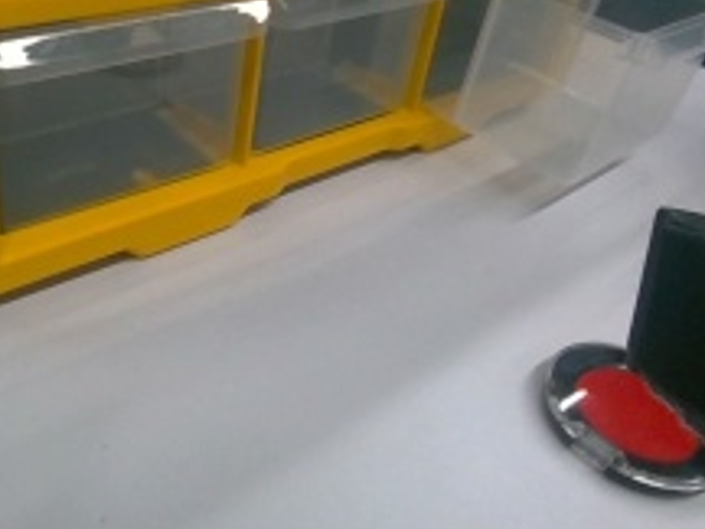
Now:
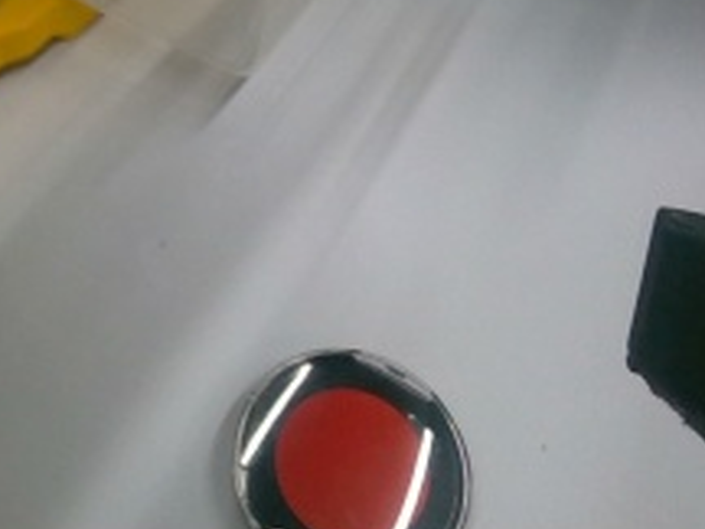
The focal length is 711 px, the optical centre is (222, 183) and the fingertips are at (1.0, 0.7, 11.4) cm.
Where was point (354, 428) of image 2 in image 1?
[638, 396]
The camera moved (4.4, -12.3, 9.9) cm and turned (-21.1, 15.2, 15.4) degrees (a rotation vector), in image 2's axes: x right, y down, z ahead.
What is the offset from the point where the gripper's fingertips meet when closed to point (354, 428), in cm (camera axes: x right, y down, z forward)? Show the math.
Same point in image 1: (638, 396)
Lens distortion: small
Without the rotation = (638, 396) rotated by (21.1, -15.2, -15.4) degrees = (413, 42)
Parallax in y = 42 - 428 = -386 px
Pixels from centre = 42 - 183 = -141 px
Depth = (focal length × move down - pixels from centre × move ahead) / parallax = (711 × (-12.3) - (-141) × 9.9) / (-386) = (-8745.3 - (-1395.9)) / (-386) = -7349.4 / (-386) = 19.0 cm
Right of the camera = (x - centre x) × depth / focal length = (354 - 222) × 19.0 / 711 = 3.5 cm
Down from the camera = (y - centre y) × depth / focal length = (428 - 183) × 19.0 / 711 = 6.5 cm
Offset = (right, down, depth) - fingertips = (3.5, 6.5, 19.0) - (1.0, 0.7, 11.4) = (2.5, 5.8, 7.6) cm
Would closing now pinch that exact spot? no
